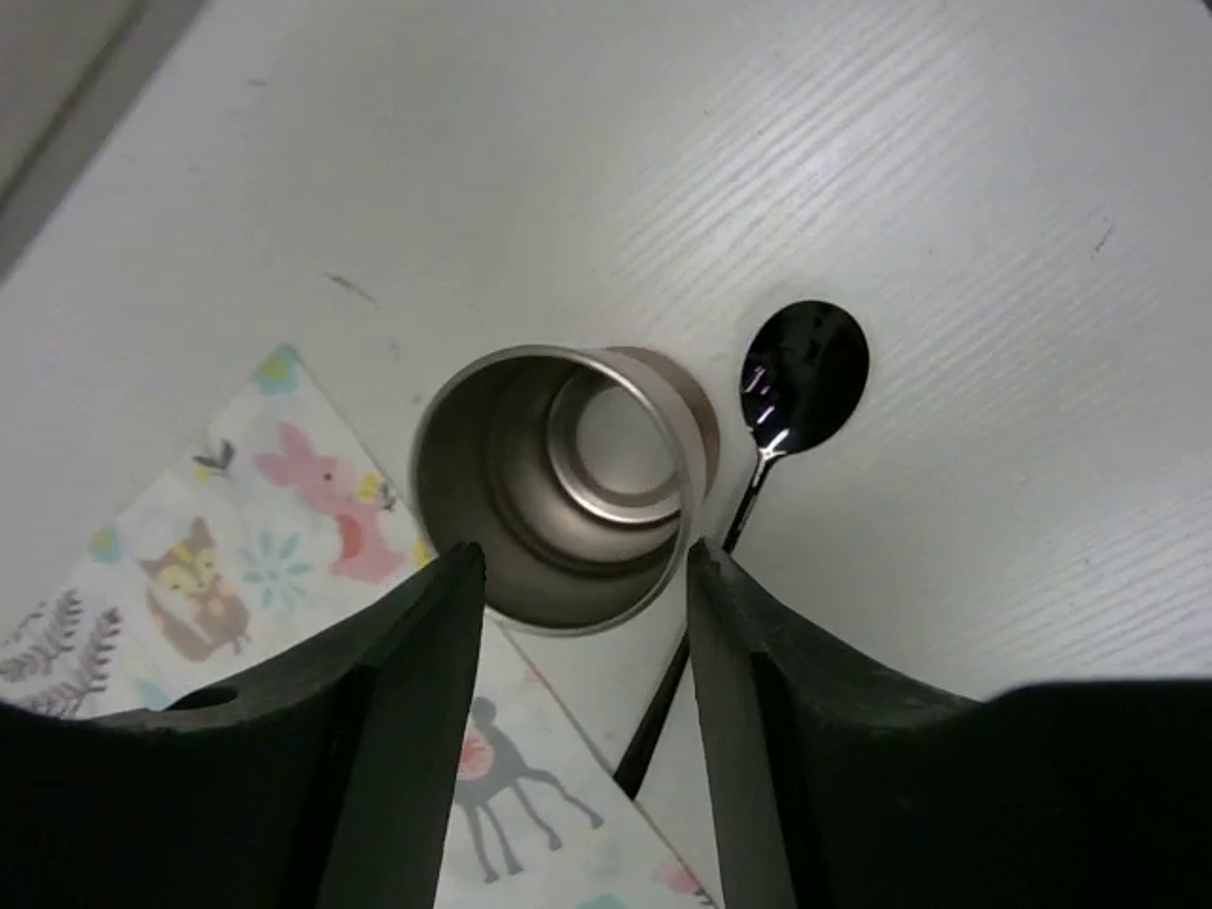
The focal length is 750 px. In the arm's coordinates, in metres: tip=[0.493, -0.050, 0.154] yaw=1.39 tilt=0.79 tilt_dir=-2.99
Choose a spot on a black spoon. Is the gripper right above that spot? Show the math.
Black spoon: at (809, 358)
Spot straight below the gripper: (700, 469)
Offset right in the image ≈ 0.037 m
Offset up in the image ≈ 0.038 m
Image right, in the arm's axes = (cos(yaw), sin(yaw)) = (cos(1.39), sin(1.39)) = (0.180, 0.984)
Image up, in the arm's axes = (-sin(yaw), cos(yaw)) = (-0.984, 0.180)
Move = offset right × image right + offset up × image up = 0.037 × (0.180, 0.984) + 0.038 × (-0.984, 0.180) = (-0.031, 0.043) m
New position = tip + move = (0.493, -0.050) + (-0.031, 0.043) = (0.462, -0.007) m
Length of the move = √((-0.031)² + 0.043²) = 0.053 m
Lined up (within 0.02 m)? 0.053 ≥ 0.02, so no
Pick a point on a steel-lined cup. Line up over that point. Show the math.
Steel-lined cup: at (565, 459)
Spot straight below the gripper: (700, 469)
Offset right in the image ≈ -0.051 m
Offset up in the image ≈ 0.002 m
Image right, in the arm's axes = (cos(yaw), sin(yaw)) = (cos(1.39), sin(1.39)) = (0.180, 0.984)
Image up, in the arm's axes = (-sin(yaw), cos(yaw)) = (-0.984, 0.180)
Move = offset right × image right + offset up × image up = -0.051 × (0.180, 0.984) + 0.002 × (-0.984, 0.180) = (-0.011, -0.050) m
New position = tip + move = (0.493, -0.050) + (-0.011, -0.050) = (0.482, -0.100) m
Length of the move = √((-0.011)² + (-0.050)²) = 0.051 m
Lined up already (within 0.02 m)? 0.051 ≥ 0.02, so no
